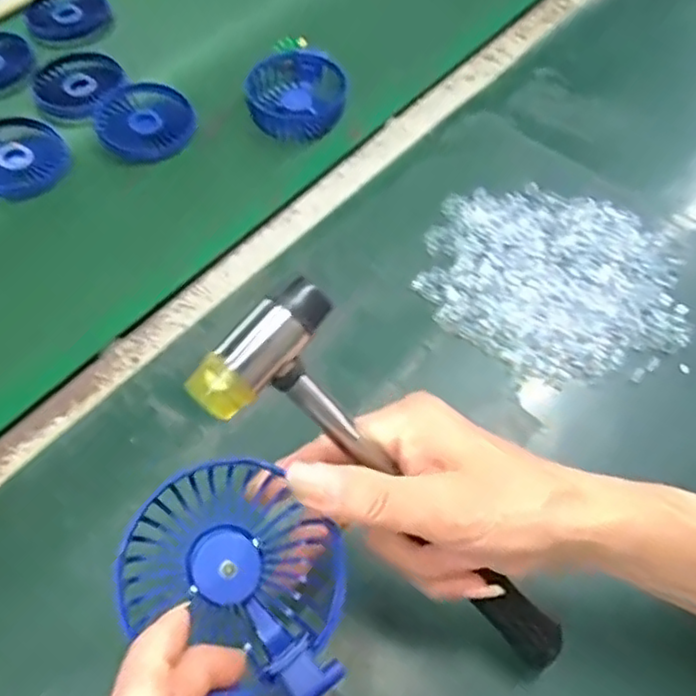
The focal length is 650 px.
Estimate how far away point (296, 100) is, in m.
0.569
